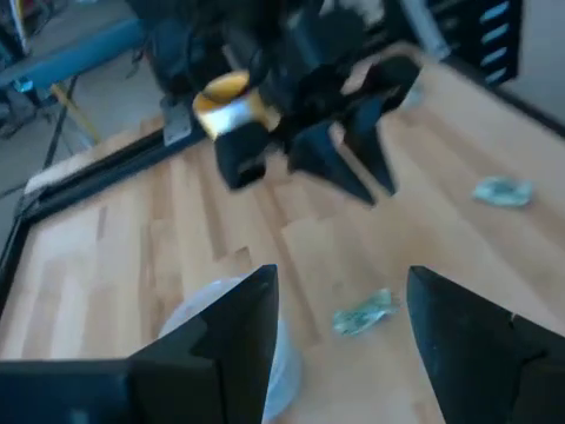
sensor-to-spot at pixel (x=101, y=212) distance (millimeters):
625
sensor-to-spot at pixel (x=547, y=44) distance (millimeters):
1761
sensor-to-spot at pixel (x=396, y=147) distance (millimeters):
473
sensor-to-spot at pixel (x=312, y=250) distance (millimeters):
416
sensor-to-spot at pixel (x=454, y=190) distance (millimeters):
396
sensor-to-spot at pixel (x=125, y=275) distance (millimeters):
506
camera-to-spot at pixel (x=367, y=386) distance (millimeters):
302
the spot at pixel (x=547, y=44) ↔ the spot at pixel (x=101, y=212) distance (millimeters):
2112
